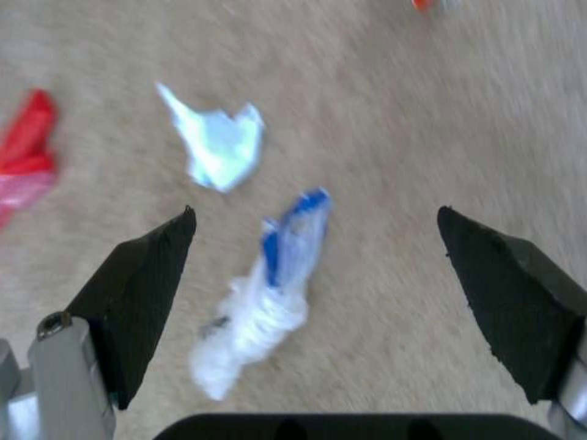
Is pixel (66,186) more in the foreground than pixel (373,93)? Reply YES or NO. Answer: NO
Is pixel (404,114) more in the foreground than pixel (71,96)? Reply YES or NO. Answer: YES
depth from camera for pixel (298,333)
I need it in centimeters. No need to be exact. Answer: Approx. 29 cm
